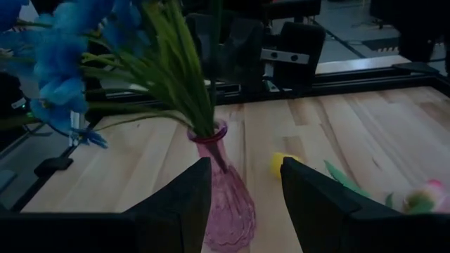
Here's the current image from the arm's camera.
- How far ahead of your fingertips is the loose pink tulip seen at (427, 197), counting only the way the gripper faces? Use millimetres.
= 109
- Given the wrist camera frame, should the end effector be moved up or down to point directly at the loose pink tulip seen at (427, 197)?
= down
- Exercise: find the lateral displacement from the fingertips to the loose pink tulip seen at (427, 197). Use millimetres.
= 208 right
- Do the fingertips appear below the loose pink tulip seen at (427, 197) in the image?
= no
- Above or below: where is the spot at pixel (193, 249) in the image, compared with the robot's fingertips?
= below
